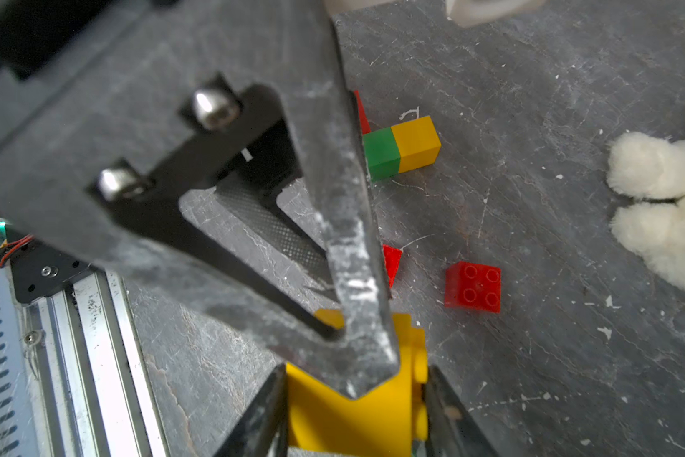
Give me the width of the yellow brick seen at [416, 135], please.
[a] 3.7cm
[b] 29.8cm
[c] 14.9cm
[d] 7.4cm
[a]
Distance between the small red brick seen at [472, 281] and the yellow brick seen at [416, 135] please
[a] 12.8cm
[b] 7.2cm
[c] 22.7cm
[a]
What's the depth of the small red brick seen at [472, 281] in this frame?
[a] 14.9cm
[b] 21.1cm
[b]
